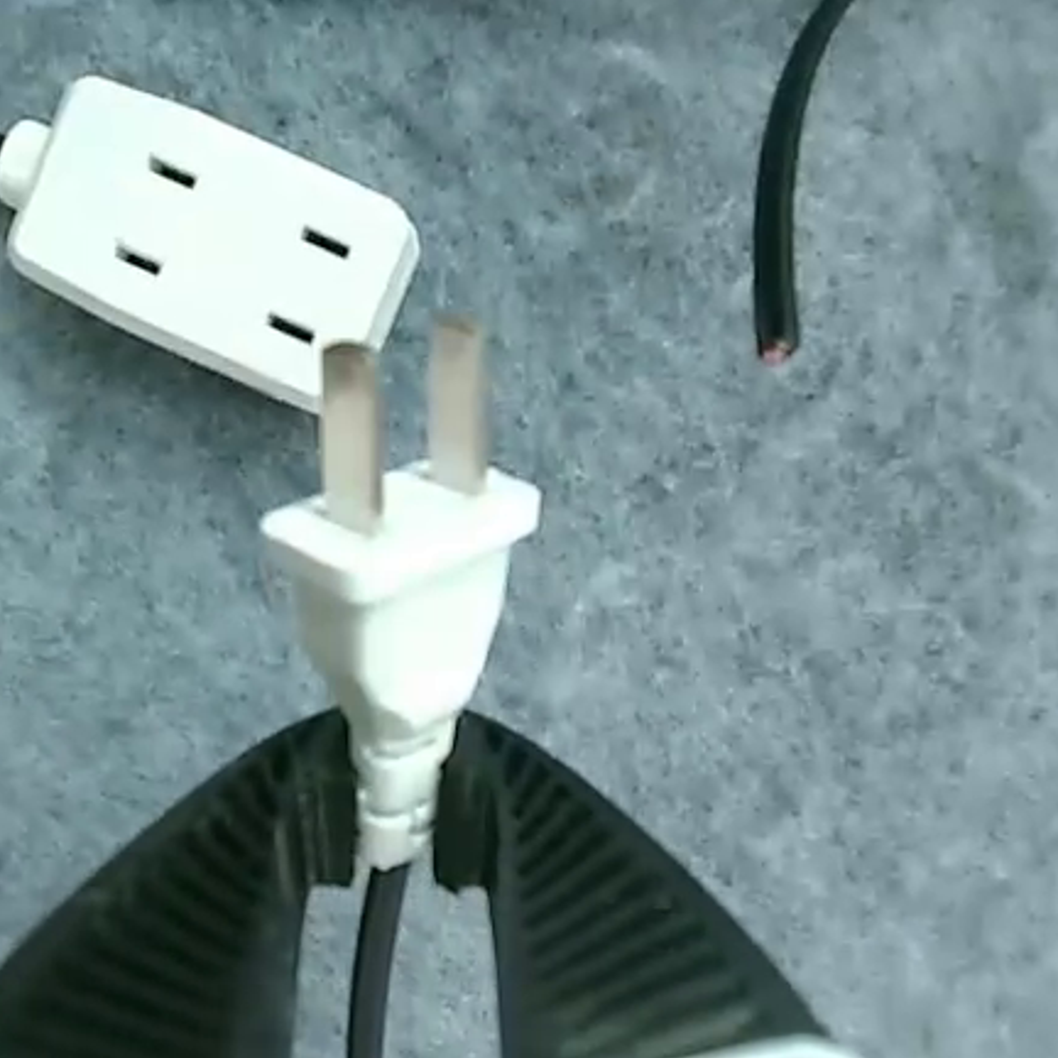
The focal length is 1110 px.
Question: Give me the width of the plug at 192,233, please. Roughly is fine. Answer in a sentence.
Answer: I'd estimate 3 cm.

Question: How far back from the lens is the plug at 192,233? Roughly is fine. Tell me briefly.
Answer: 15 cm, roughly.

Question: Longest visible extent of the plug at 192,233? Roughly is fine. Answer in a sentence.
Answer: It's about 6 cm long.

